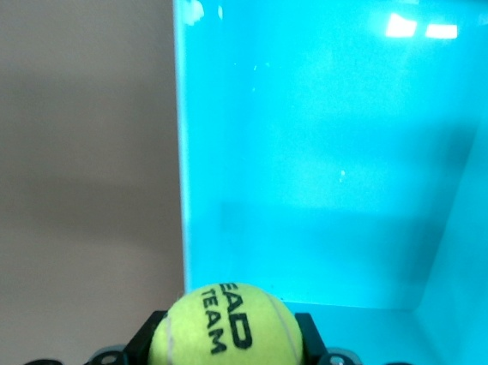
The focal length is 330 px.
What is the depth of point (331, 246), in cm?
32.9
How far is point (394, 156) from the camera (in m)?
0.288
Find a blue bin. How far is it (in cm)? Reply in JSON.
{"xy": [353, 132], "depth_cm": 28.0}
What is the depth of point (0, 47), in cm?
25.6
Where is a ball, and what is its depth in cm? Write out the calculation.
Location: (225, 351)
Edges: (150, 347), (302, 347)
Size in pixels = 302 - 150 = 152 px
Real size ≈ 5.7 cm
Distance from the camera = focal length × real size / size in pixels = 330 × 5.7 / 152 = 12.4 cm
